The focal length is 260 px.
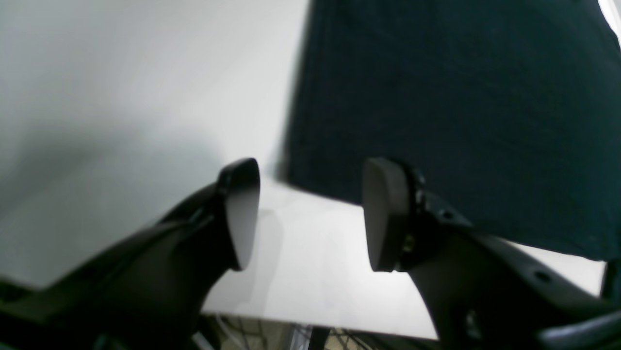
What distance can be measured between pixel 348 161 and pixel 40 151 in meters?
0.177

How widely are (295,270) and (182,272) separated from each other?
106mm

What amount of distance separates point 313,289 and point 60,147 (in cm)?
16.4

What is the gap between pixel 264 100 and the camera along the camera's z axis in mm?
178

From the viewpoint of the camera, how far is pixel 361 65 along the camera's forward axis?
210 millimetres

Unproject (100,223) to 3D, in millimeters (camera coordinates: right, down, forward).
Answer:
(-114, 24, 139)

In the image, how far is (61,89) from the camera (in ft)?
0.467

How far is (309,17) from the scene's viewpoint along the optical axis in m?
0.199

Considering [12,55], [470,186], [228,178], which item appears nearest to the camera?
[228,178]

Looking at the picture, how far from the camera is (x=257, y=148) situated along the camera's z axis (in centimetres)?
17.1

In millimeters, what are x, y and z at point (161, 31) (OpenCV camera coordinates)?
(-96, -91, 163)

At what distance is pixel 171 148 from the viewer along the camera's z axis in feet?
0.510

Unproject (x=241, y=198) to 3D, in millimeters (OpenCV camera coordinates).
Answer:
(-26, 7, 94)

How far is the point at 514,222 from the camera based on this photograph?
0.787 ft

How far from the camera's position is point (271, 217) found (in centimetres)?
16.8

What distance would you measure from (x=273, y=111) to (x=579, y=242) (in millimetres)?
326

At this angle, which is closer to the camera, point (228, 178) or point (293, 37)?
point (228, 178)

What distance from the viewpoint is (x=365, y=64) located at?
21.1 centimetres

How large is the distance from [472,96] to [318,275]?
0.216 m

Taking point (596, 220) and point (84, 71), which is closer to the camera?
point (84, 71)

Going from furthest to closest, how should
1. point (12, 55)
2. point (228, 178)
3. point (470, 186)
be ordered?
point (470, 186), point (12, 55), point (228, 178)

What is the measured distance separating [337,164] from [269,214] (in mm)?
59

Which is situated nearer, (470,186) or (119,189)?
(119,189)
